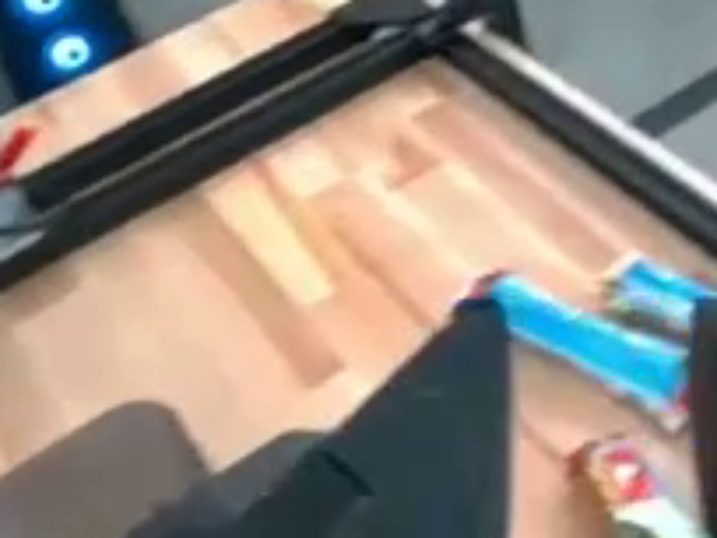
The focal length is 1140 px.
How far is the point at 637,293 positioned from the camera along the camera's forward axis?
1.845 feet

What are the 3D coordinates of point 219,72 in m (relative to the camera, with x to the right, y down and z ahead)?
(-0.095, -0.139, 0.814)

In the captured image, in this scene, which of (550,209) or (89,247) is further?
(89,247)

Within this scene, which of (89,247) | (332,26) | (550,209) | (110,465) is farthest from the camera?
(332,26)

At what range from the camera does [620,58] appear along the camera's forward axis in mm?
2153

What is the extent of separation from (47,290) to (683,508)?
15.96 inches

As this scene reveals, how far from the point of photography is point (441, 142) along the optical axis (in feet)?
2.364

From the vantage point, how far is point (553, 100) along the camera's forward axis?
2.303ft

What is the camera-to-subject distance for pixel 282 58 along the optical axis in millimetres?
808

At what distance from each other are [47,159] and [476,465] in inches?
30.00

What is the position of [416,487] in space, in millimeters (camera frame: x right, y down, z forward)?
(4, 13, 71)

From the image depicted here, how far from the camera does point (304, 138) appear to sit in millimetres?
760

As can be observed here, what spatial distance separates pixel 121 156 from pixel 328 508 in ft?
2.387

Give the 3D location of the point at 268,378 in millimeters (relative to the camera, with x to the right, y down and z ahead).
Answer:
(-44, 55, 619)

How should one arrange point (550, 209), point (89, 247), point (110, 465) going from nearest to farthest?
1. point (110, 465)
2. point (550, 209)
3. point (89, 247)

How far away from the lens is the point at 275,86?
2.617 ft

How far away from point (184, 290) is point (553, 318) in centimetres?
23.1

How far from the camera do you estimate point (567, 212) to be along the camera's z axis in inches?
25.44

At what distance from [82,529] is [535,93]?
365mm

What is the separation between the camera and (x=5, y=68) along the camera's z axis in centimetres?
203.2

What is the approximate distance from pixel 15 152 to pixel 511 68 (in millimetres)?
333
